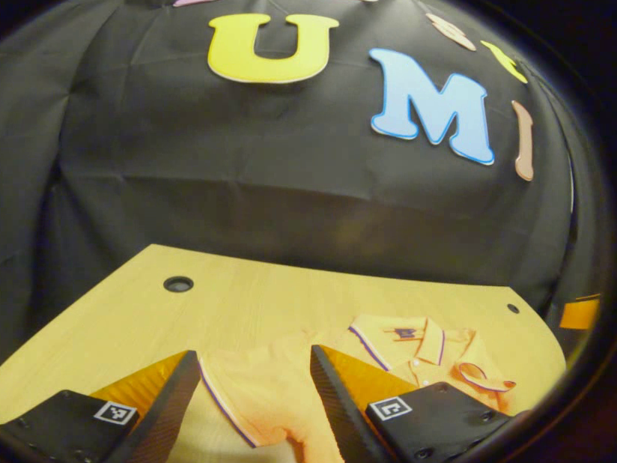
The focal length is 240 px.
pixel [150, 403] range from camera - 59 mm
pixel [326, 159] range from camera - 523 mm
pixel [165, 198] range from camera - 508 mm
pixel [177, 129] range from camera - 465 mm
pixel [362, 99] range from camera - 499 mm
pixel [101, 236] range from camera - 505 mm
